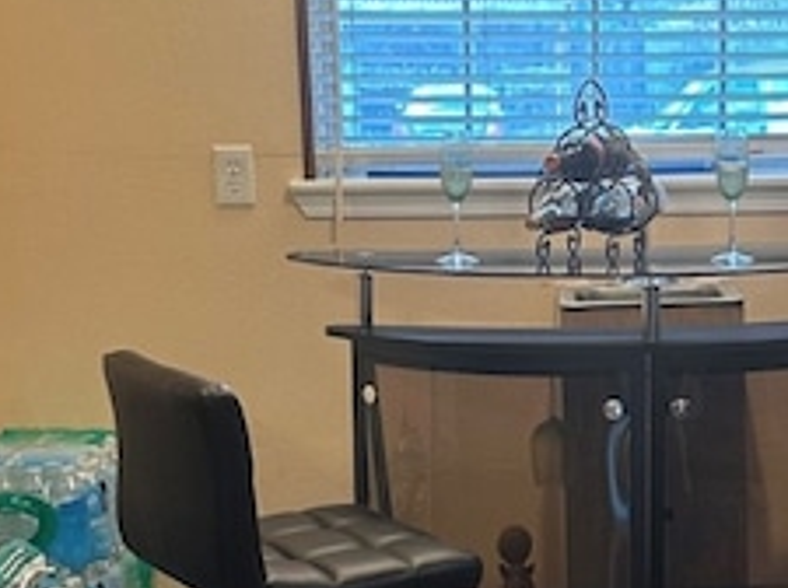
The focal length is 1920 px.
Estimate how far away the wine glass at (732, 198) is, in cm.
390.4
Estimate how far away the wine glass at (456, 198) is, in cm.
385.1
